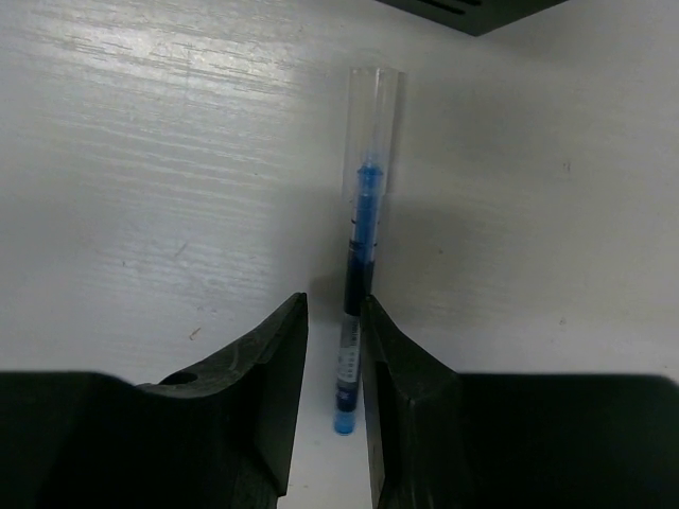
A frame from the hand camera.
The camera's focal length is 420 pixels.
Compute the depth of the blue pen at 360,234 in camera coordinates.
(A) 21.3 centimetres
(B) 14.7 centimetres
Answer: B
Going by depth from the camera, is the spot at pixel 500,112 the nearer one relative to the spot at pixel 7,325?
(A) Yes
(B) No
Answer: A
Using depth, how far is the desk at 128,159 from the blue pen at 360,234?
(A) 1.7 centimetres
(B) 0.8 centimetres
(C) 3.8 centimetres
(D) 8.2 centimetres
Answer: D
Quick one: how much further out is the spot at pixel 106,325 than the desk at 128,159?
(A) 6.6 centimetres
(B) 11.7 centimetres
(C) 2.1 centimetres
(D) 3.7 centimetres
Answer: C
